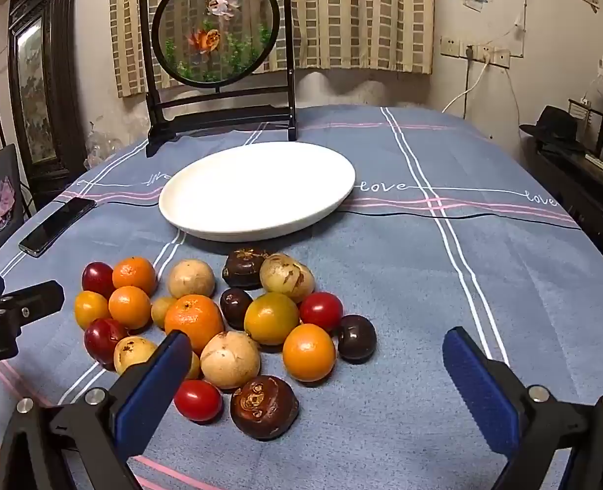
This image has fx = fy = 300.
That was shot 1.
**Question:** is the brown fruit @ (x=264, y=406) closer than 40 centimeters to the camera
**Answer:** Yes

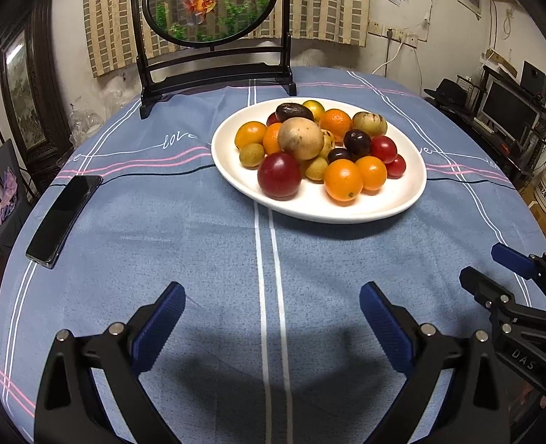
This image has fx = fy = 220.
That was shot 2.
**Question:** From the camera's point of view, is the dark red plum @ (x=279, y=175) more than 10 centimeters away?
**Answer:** Yes

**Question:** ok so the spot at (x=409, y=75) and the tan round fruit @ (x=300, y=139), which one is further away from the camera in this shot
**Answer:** The spot at (x=409, y=75) is the more distant one.

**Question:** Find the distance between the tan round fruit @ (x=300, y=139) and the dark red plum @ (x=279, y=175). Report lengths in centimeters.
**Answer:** roughly 4.1 centimeters

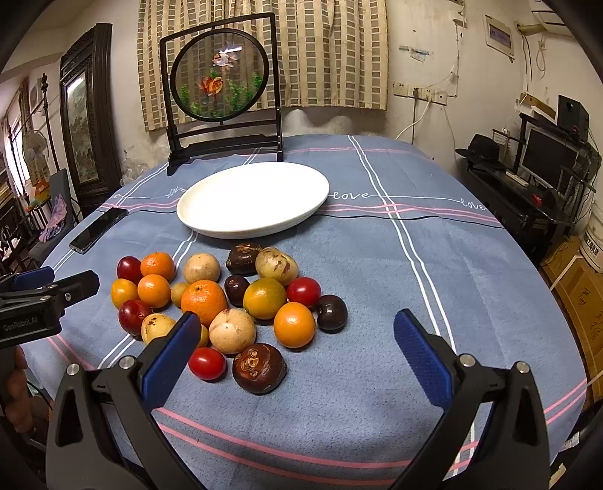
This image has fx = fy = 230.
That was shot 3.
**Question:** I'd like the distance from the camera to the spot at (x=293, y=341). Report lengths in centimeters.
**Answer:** 17.3 centimeters or so.

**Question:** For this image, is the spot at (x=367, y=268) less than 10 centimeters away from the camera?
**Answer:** No

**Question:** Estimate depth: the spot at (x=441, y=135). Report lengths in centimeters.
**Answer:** That's 107.1 centimeters.

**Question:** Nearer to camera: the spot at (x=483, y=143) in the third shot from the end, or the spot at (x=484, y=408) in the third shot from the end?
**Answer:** Looks like the spot at (x=484, y=408) in the third shot from the end.

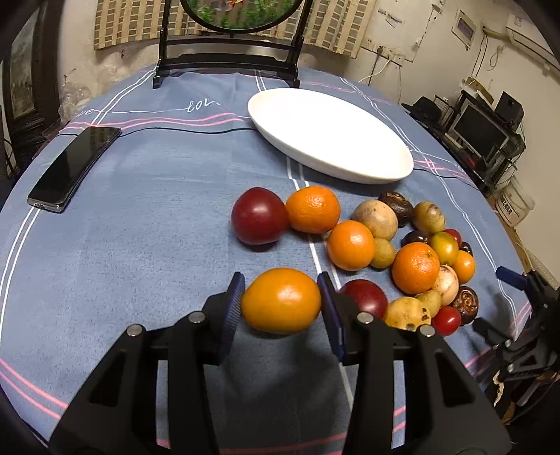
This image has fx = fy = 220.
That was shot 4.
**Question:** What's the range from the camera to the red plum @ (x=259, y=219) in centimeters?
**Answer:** 14.3 centimeters or so.

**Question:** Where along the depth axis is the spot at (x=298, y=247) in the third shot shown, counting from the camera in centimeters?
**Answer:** Around 28.9 centimeters.

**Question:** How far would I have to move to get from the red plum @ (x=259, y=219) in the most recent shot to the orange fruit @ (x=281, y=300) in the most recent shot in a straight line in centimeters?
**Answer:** They're about 6.1 centimeters apart.

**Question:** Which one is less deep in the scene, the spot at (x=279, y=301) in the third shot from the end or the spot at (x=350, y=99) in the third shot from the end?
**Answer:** Closer: the spot at (x=279, y=301) in the third shot from the end

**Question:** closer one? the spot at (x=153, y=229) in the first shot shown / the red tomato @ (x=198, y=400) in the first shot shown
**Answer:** I'd say the red tomato @ (x=198, y=400) in the first shot shown.

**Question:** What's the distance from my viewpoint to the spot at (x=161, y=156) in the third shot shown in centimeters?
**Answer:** Close to 130.8 centimeters.

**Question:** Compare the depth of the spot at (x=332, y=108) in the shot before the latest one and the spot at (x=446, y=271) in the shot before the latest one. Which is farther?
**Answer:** It's the spot at (x=332, y=108) in the shot before the latest one.

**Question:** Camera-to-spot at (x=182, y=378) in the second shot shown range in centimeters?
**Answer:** Looks like 11.2 centimeters.

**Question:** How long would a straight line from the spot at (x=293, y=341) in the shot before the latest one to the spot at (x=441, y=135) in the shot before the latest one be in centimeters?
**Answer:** approx 144.2 centimeters

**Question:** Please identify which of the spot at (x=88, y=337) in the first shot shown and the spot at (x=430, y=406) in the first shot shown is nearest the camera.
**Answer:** The spot at (x=430, y=406) in the first shot shown, by the look of it.

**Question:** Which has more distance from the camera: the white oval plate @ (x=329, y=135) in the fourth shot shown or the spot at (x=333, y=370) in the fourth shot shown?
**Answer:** The farther one is the white oval plate @ (x=329, y=135) in the fourth shot shown.

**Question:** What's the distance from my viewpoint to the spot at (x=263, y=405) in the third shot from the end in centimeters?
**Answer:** It's about 10.4 centimeters away.

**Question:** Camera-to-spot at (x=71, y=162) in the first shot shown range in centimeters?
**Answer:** I'd estimate 127.1 centimeters.

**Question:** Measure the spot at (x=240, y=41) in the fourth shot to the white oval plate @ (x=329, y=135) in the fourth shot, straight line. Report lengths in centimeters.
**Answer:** About 36.5 centimeters apart.

